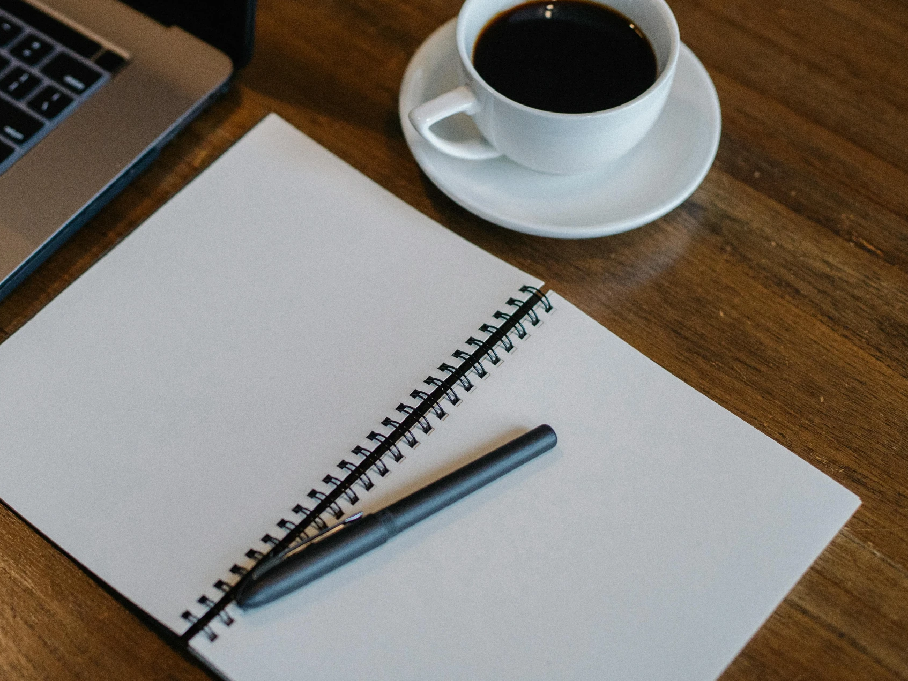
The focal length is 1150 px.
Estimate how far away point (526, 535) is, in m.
0.46
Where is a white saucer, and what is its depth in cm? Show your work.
Pixel: (577, 192)
Edge pixels: (405, 137), (707, 170)
Size in pixels = √((707 - 405)² + (170 - 137)²) = 304 px
Real size ≈ 14.1 cm
Distance = focal length × real size / size in pixels = 1150 × 14.1 / 304 = 53.3 cm
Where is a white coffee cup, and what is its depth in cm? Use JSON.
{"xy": [540, 124], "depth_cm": 48.7}
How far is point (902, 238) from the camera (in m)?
0.53
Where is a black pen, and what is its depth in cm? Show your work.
Pixel: (386, 522)
Edge pixels: (238, 600), (555, 434)
Size in pixels = √((555 - 238)² + (600 - 434)²) = 358 px
Real size ≈ 14.1 cm
Distance = focal length × real size / size in pixels = 1150 × 14.1 / 358 = 45.3 cm
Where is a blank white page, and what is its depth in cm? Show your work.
Pixel: (215, 367)
Edge pixels: (13, 508), (432, 221)
Size in pixels = √((432 - 13)² + (508 - 221)²) = 508 px
Real size ≈ 21.9 cm
Distance = focal length × real size / size in pixels = 1150 × 21.9 / 508 = 49.6 cm
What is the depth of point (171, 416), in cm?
48.5
